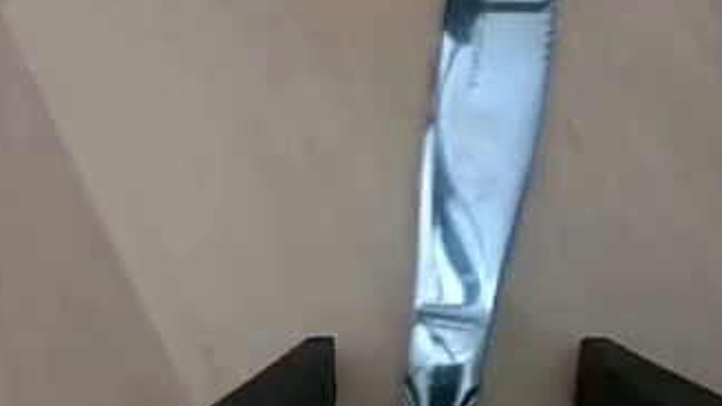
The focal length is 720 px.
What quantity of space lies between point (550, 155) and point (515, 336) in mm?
31

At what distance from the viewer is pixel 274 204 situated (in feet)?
0.392

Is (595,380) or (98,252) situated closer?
(595,380)

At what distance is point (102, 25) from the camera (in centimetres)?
13.3

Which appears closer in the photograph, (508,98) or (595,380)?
(595,380)

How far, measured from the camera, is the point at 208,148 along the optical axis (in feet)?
0.406

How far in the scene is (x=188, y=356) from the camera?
4.48 inches

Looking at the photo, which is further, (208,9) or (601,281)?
(208,9)

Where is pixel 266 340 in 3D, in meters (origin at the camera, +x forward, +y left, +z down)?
(0.113, 0.015, 0.022)

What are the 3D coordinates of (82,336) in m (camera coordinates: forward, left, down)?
(0.117, 0.045, 0.022)

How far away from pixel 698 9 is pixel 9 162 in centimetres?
12.2

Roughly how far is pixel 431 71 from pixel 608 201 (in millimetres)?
37

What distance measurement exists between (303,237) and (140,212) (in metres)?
0.028

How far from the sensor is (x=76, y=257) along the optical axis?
121 millimetres

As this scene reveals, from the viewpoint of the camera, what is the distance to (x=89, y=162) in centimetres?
12.5

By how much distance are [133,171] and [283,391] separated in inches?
2.32

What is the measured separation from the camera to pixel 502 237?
0.367 feet

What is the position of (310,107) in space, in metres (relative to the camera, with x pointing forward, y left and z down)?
(0.124, 0.009, -0.016)

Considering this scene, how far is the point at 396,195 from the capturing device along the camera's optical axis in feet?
0.387

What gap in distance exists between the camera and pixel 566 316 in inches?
4.31

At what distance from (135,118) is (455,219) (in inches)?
2.30
